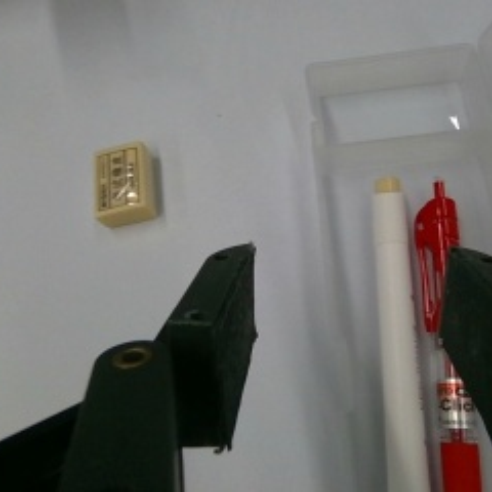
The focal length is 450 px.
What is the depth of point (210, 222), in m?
0.19
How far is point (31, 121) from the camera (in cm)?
21.8
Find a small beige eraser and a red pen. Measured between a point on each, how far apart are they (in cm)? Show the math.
Small beige eraser: pixel (126, 206), depth ~ 18.1 cm
Red pen: pixel (437, 230), depth ~ 16.3 cm
Gap in the image plane ~ 12.2 cm
Depth gap = 18.1 - 16.3 = 1.8 cm
Total distance = sqrt(gap in the image plane**2 + depth gap**2) = sqrt(12.2**2 + 1.8**2) = 12.3 cm
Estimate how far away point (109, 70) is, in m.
0.23
